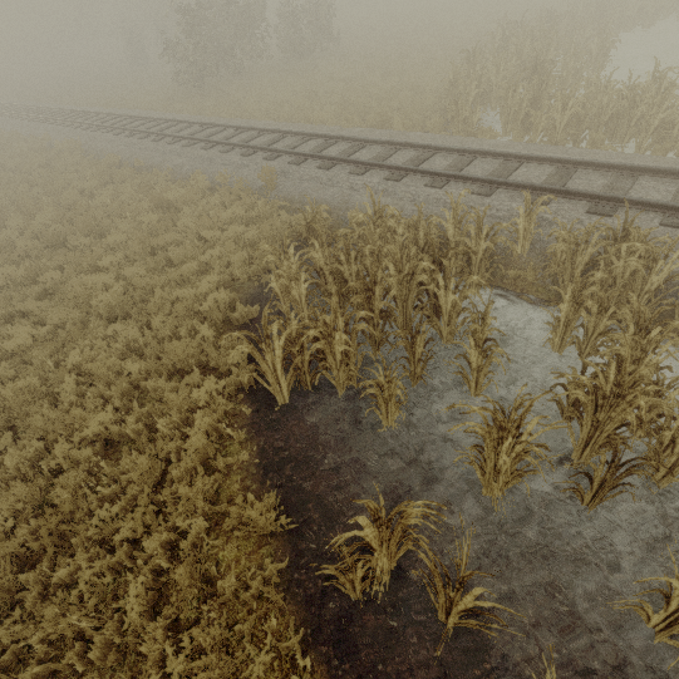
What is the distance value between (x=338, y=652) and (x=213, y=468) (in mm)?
2855

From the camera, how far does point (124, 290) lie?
31.3ft

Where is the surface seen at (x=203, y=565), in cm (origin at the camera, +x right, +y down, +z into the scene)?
(-162, 268, 478)

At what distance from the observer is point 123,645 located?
14.6 feet

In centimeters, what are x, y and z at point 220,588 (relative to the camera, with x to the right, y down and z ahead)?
(-140, 289, 469)

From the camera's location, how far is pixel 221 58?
88.9ft

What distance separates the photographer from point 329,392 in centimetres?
676

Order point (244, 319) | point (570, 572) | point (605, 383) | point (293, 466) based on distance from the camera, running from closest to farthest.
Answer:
point (570, 572) < point (605, 383) < point (293, 466) < point (244, 319)

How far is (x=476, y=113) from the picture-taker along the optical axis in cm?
1417

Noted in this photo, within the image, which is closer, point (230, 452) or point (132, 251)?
point (230, 452)

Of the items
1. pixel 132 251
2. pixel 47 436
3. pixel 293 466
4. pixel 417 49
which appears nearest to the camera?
pixel 293 466

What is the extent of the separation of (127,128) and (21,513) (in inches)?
747

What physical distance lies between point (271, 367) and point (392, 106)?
1454cm

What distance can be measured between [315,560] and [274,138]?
14.2 m

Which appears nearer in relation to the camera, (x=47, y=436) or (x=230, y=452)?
(x=230, y=452)

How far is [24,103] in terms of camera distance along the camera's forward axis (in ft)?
104

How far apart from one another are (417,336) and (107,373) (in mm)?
5453

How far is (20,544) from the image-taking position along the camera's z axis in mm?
5165

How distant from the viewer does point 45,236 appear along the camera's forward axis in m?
12.0

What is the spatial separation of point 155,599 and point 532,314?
7.31m

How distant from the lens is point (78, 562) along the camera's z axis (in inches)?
191
